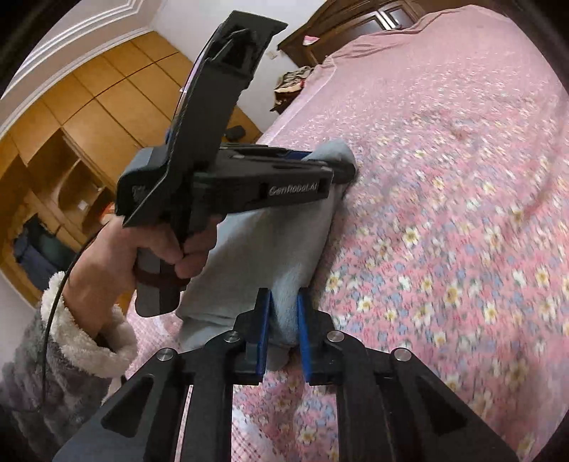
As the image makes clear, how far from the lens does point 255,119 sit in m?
2.275

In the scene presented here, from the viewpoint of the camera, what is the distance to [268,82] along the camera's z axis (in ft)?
6.250

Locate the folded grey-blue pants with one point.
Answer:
[270,242]

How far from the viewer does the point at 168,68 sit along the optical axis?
1.505m

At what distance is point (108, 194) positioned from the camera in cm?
138.5

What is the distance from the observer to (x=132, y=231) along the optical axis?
0.382 ft

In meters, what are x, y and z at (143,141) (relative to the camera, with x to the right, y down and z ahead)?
(-1.118, -0.772, 1.383)

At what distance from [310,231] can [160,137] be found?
188.7 cm

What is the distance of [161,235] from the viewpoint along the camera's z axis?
123 mm

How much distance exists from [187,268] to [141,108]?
1984 mm

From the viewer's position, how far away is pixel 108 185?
1.263 metres

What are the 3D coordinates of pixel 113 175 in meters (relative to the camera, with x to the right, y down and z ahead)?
(-1.274, -0.473, 1.235)

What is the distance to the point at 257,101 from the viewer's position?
6.877 ft

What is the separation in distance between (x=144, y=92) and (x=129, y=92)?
14.5 cm
